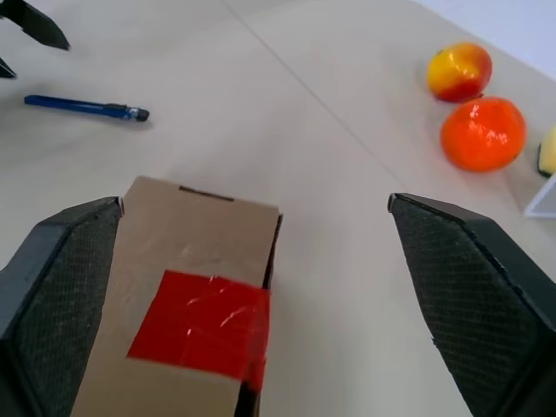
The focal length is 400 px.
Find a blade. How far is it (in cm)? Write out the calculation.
Pixel: (34, 22)
Edge pixels: (29, 34), (42, 14)
Size in the image = √((42 - 29)² + (34 - 14)²) = 24 px
Physical size ≈ 2.4 cm
Distance = focal length × physical size / size in the image = 400 × 2.4 / 24 = 40.0 cm
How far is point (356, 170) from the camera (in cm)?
36.3
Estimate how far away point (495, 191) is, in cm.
36.3
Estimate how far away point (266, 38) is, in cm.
55.4
